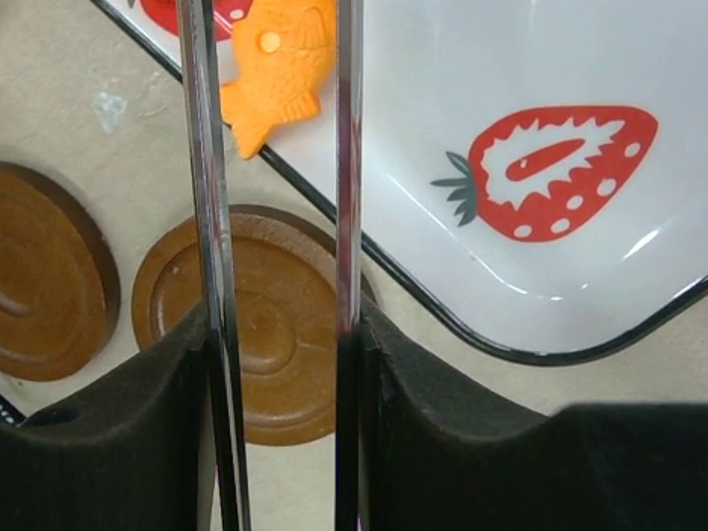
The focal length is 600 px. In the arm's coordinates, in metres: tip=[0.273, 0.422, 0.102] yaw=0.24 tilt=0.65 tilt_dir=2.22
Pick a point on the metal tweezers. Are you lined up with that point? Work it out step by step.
Metal tweezers: at (223, 412)
Spot straight below the gripper: (349, 214)
Error right in the image ≈ 0.001 m
Error up in the image ≈ -0.006 m
Image right, in the arm's axes = (cos(yaw), sin(yaw)) = (cos(0.24), sin(0.24)) = (0.971, 0.238)
Image up, in the arm's axes = (-sin(yaw), cos(yaw)) = (-0.238, 0.971)
Move = error right × image right + error up × image up = 0.001 × (0.971, 0.238) + (-0.006) × (-0.238, 0.971) = (0.002, -0.006) m
Goal = tip + move = (0.273, 0.422) + (0.002, -0.006) = (0.275, 0.416) m
Distance to move = √(0.002² + (-0.006)²) = 0.006 m
Lined up (within 0.02 m)? 0.006 < 0.02, so yes
